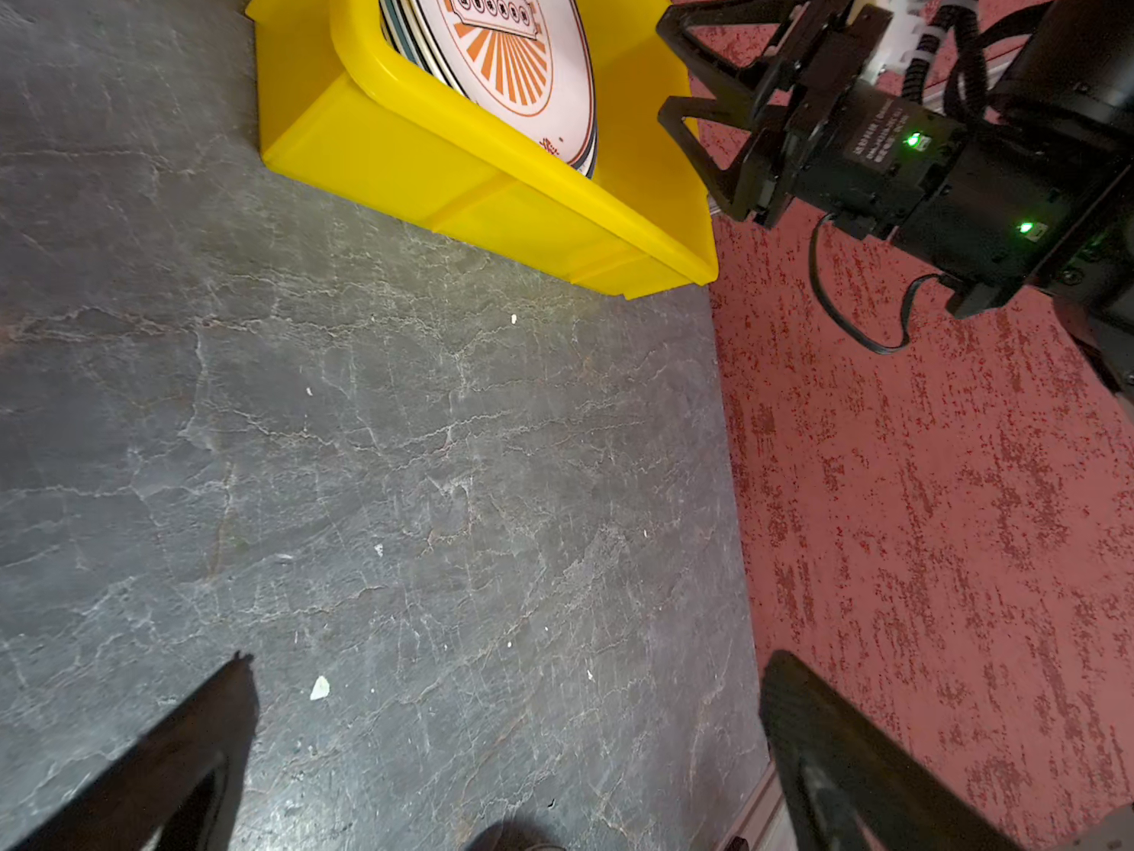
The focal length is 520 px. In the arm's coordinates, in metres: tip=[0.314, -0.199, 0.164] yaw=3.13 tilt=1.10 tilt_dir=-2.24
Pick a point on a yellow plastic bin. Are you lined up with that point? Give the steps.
Yellow plastic bin: pixel (370, 130)
Going straight down, the gripper lands at: (187, 626)
Offset right in the image ~ 0.013 m
Offset up in the image ~ 0.180 m
Image right, in the arm's axes = (cos(yaw), sin(yaw)) = (cos(3.13), sin(3.13)) = (-1.000, 0.012)
Image up, in the arm's axes = (-sin(yaw), cos(yaw)) = (-0.012, -1.000)
Move = offset right * image right + offset up * image up = 0.013 * (-1.000, 0.012) + 0.180 * (-0.012, -1.000) = (-0.015, -0.180) m
Goal = tip + move = (0.314, -0.199) + (-0.015, -0.180) = (0.299, -0.379) m
Length of the move = sqrt((-0.015)**2 + (-0.180)**2) = 0.181 m
Lined up (within 0.02 m)? 0.181 >= 0.02, so no
